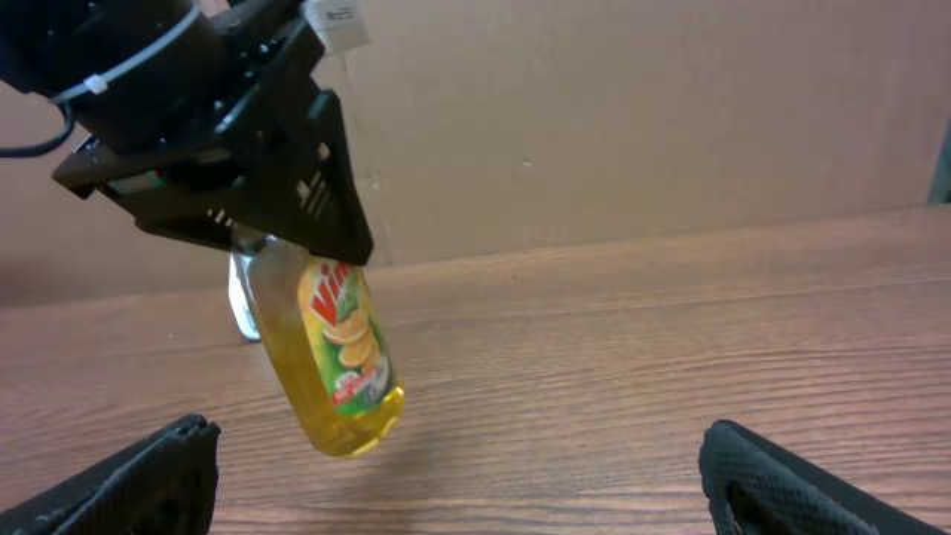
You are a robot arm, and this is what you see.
Robot, how far are your fingertips from the yellow bottle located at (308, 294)?
Options: 59 mm | 91 mm | 38 mm | 142 mm
142 mm
